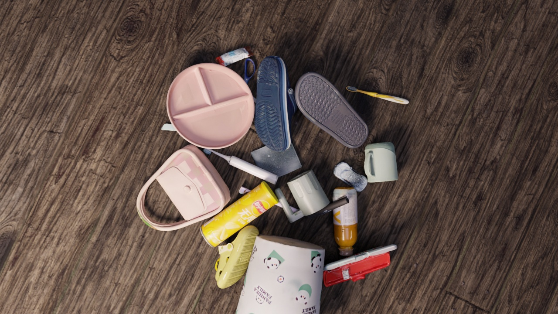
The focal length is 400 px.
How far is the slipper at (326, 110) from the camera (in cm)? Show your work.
Opposite edges: (298, 79), (363, 144)
Real size parallel to the image plane ≈ 25.3 cm
Apparent size = √((363 - 298)² + (144 - 79)²) = 92 px
Distance = focal length × real size / apparent size = 400 × 25.3 / 92 = 110.0 cm
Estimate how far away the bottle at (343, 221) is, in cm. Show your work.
Opposite edges: (345, 186), (344, 256)
Real size parallel to the image plane ≈ 19.5 cm
Apparent size = √((345 - 344)² + (256 - 186)²) = 70 px
Distance = focal length × real size / apparent size = 400 × 19.5 / 70 = 111.4 cm
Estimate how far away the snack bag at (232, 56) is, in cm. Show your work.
Opposite edges: (217, 63), (250, 50)
Real size parallel to the image plane ≈ 9.8 cm
Apparent size = √((250 - 217)² + (63 - 50)²) = 35 px
Distance = focal length × real size / apparent size = 400 × 9.8 / 35 = 112.0 cm
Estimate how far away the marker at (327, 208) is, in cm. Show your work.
Opposite edges: (310, 217), (348, 198)
Real size parallel to the image plane ≈ 11.6 cm
Apparent size = √((348 - 310)² + (217 - 198)²) = 42 px
Distance = focal length × real size / apparent size = 400 × 11.6 / 42 = 110.5 cm
